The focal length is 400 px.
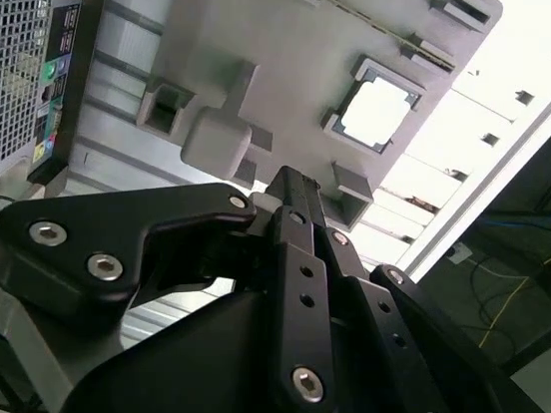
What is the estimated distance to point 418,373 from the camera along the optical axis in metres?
0.076

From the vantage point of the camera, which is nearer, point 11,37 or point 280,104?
point 11,37

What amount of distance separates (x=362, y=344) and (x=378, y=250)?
33.3 centimetres

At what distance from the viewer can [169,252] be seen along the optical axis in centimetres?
9.6

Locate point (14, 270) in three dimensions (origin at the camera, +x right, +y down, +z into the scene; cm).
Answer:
(-4.5, 1.1, 6.6)

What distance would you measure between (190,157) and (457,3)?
212 mm

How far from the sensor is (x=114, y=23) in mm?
299

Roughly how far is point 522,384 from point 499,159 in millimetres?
1805

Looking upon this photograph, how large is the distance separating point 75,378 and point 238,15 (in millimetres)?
285

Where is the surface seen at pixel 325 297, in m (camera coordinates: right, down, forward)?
(0.011, 0.020, 0.088)

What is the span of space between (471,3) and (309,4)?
108mm

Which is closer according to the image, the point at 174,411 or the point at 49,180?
the point at 174,411

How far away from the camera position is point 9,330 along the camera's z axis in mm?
71

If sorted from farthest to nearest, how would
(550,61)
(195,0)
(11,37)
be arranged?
1. (550,61)
2. (195,0)
3. (11,37)

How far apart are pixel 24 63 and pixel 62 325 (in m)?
0.235

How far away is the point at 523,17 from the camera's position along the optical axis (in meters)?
0.294

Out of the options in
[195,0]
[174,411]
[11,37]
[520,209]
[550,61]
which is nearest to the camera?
[174,411]

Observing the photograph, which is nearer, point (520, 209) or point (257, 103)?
point (257, 103)

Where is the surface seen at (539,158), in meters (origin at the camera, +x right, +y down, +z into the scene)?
(0.792, -0.145, 1.194)

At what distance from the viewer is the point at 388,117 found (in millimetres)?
312

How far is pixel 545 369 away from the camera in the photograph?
1.636m

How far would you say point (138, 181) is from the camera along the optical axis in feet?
1.216

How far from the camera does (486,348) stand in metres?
1.685
